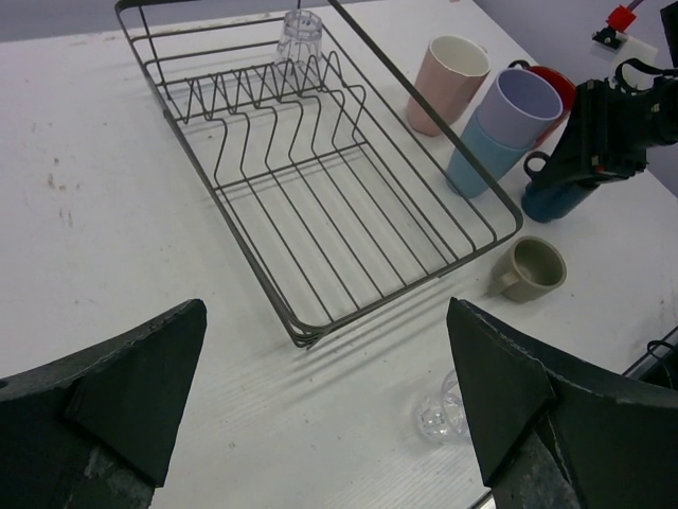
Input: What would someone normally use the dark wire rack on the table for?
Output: It is normally used to hold dishes and cups while they drain and dry.
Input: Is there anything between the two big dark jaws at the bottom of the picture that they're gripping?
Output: No, they're holding nothing.
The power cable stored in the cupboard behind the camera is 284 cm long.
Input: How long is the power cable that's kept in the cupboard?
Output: The power cable is 284 cm long.
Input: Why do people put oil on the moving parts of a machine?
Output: Oil reduces friction, so the parts move smoothly and wear out more slowly.
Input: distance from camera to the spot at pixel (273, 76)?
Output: 55.9 cm.
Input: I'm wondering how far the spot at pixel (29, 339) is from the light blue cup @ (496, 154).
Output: 49.2 cm.
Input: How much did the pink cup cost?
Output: Can't tell from the photo.
